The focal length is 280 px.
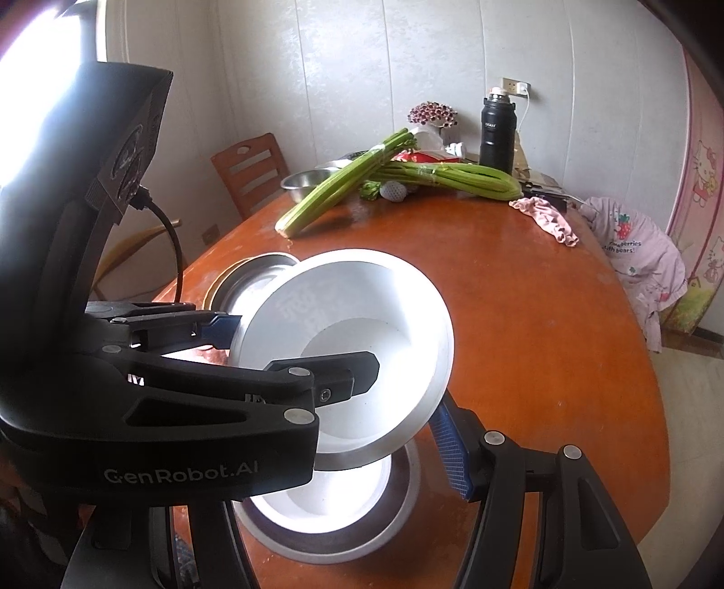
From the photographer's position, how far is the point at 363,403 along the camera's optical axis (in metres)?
0.146

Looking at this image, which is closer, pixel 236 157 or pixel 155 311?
pixel 155 311

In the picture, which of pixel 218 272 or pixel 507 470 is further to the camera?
pixel 218 272

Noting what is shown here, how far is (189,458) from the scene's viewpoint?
0.137 ft

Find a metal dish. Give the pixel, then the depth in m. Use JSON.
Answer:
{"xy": [335, 538], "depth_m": 0.144}

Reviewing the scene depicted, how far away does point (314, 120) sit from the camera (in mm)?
1095

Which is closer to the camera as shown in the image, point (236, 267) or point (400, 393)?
point (400, 393)

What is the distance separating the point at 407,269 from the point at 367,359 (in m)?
0.047

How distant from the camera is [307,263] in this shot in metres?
0.151

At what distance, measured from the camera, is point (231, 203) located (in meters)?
1.354

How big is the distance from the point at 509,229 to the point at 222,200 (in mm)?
1367

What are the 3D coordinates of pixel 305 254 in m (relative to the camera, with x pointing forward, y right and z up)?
(0.476, -0.091, 0.097)

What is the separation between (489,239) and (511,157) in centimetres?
36.6

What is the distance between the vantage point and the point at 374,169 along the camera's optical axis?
56.6 cm

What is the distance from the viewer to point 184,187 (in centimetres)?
103.6

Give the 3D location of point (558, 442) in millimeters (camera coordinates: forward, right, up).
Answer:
(199, 198, -130)

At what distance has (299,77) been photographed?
3.103ft

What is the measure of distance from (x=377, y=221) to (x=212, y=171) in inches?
44.68
